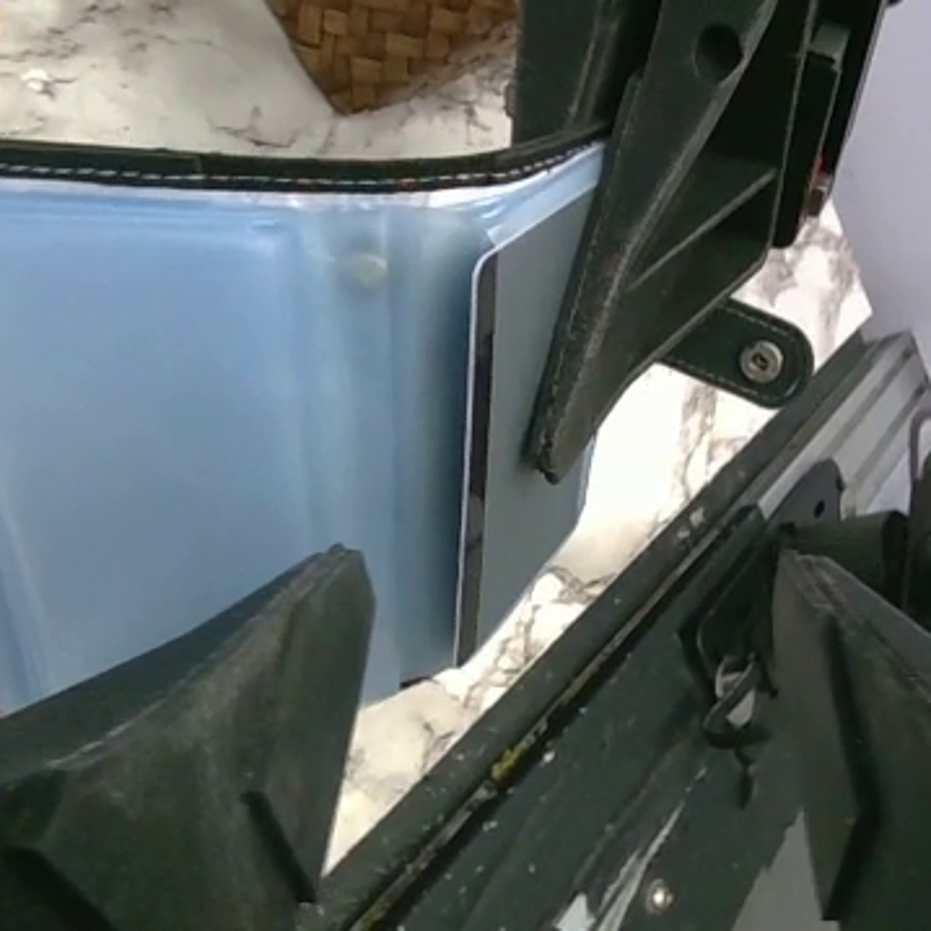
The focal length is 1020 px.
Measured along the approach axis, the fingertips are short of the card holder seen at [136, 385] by 0.023 m.
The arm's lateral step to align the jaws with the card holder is 0.065 m left.
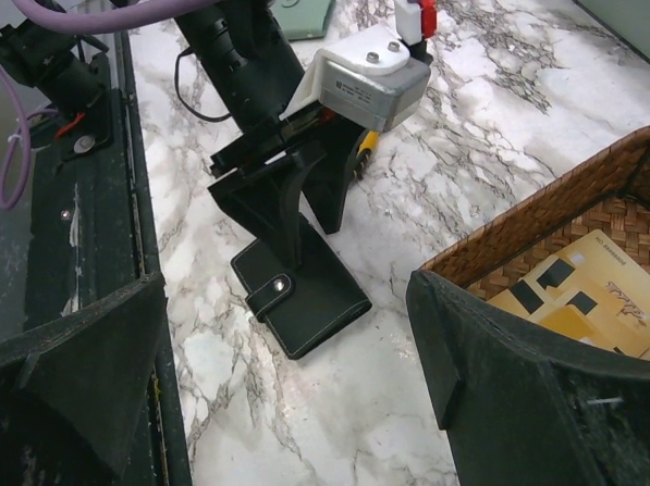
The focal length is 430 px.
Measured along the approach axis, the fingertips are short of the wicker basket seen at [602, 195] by 0.132 m.
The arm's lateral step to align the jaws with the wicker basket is 0.221 m right.
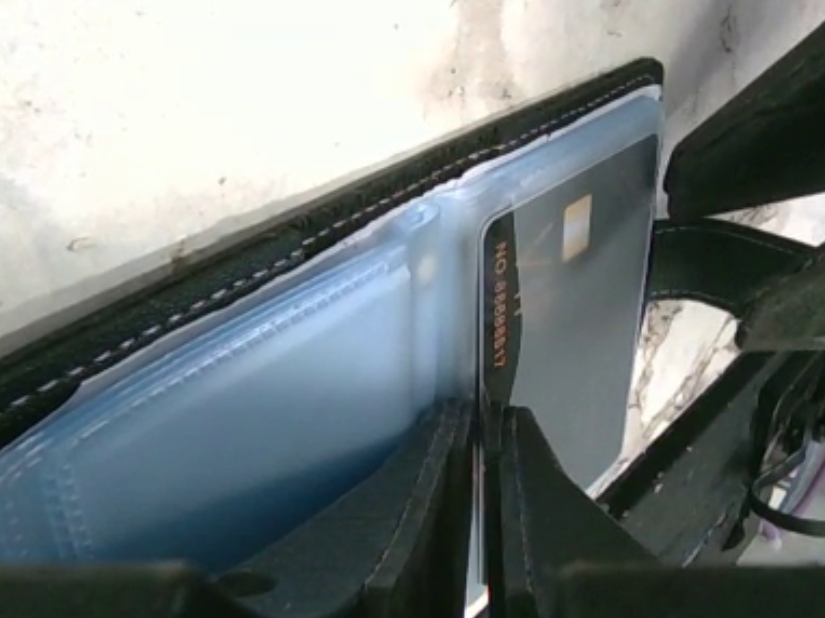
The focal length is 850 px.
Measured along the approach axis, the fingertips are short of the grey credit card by 0.029 m.
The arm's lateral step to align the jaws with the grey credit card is 0.016 m right.
